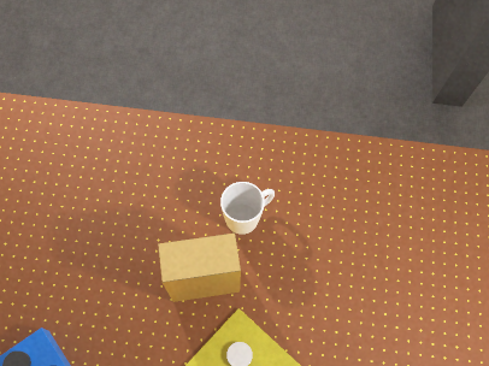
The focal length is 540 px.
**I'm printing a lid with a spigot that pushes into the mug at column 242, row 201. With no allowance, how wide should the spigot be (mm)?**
roughly 70 millimetres

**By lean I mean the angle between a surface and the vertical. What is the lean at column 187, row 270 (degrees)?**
roughly 90 degrees

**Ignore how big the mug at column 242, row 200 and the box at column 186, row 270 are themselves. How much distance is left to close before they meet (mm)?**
roughly 42 millimetres

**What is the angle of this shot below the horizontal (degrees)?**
roughly 67 degrees

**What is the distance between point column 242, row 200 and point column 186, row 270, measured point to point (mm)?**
roughly 236 millimetres

